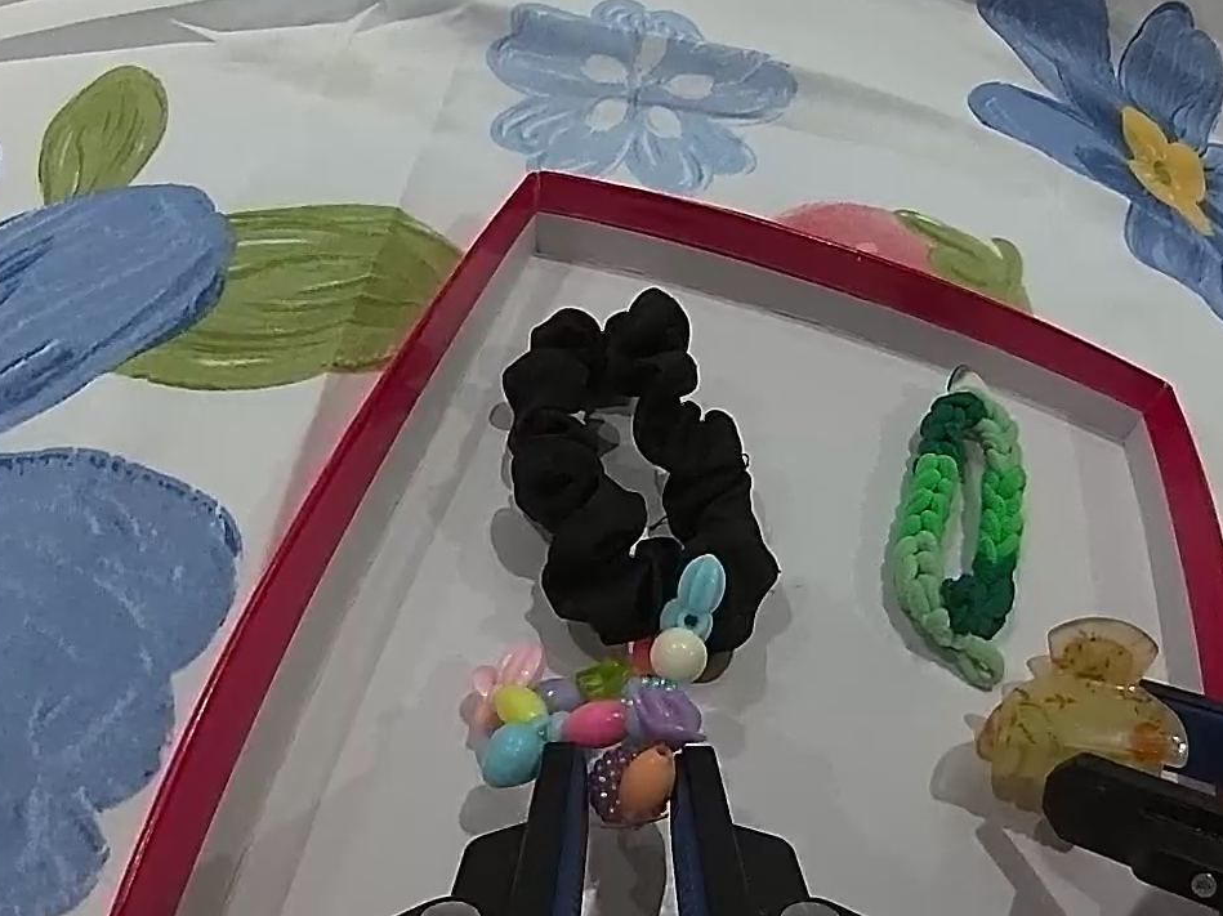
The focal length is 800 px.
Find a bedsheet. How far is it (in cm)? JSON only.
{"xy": [186, 43], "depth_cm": 21.5}
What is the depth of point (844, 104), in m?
0.264
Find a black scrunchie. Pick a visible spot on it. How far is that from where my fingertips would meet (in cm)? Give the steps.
Where the fingertips would meet: pixel (624, 775), depth ≈ 13.1 cm
Black scrunchie: pixel (580, 369), depth ≈ 17.6 cm
Ahead = object depth − fingertip depth = 17.6 − 13.1 = 4.5 cm
Right of the fingertips ≈ -1.0 cm
Down from the fingertips ≈ -8.0 cm
Total distance = √(ahead² + right² + down²) = √(4.5² + (-1.0)² + (-8.0)²) = 9.2 cm
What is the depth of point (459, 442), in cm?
17.5
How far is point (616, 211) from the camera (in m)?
0.215
